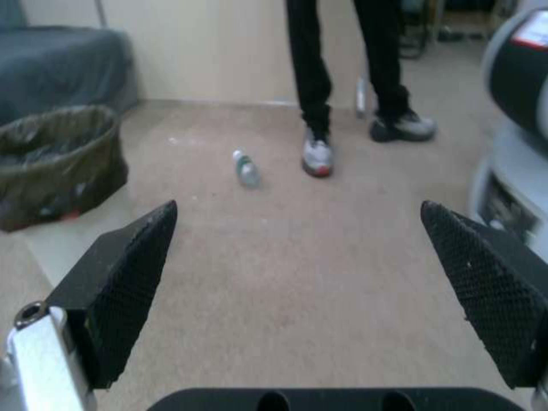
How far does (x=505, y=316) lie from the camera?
8.1cm

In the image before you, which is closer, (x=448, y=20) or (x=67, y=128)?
(x=67, y=128)

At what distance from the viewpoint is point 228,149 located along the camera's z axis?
1.14 metres

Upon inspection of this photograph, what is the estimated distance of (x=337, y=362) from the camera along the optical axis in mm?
511

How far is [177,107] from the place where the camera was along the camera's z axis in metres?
1.53

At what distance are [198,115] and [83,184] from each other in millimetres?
981

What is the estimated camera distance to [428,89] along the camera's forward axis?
170.1cm

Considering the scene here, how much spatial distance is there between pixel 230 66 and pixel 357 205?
3.282 feet

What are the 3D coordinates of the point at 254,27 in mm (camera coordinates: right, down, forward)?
(-107, -682, 1409)

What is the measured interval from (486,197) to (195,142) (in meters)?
1.02

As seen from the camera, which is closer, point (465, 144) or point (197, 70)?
point (465, 144)

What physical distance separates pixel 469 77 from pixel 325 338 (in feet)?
6.60

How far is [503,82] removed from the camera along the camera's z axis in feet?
1.77

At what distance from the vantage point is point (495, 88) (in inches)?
22.43

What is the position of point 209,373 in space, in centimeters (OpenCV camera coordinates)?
(-11.8, 22.5, 50.2)

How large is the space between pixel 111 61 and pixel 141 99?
0.30 meters

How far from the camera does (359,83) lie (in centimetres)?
144.4

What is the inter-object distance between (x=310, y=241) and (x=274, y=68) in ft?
3.19

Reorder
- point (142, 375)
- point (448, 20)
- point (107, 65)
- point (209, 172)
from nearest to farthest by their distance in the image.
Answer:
point (142, 375), point (209, 172), point (107, 65), point (448, 20)

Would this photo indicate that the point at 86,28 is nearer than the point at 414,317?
No

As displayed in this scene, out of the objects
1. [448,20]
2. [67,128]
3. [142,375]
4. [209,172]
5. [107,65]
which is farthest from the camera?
[448,20]

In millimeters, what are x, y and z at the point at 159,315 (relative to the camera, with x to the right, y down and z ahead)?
(-245, 172, 588)

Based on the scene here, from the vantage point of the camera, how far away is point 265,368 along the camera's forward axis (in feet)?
1.66
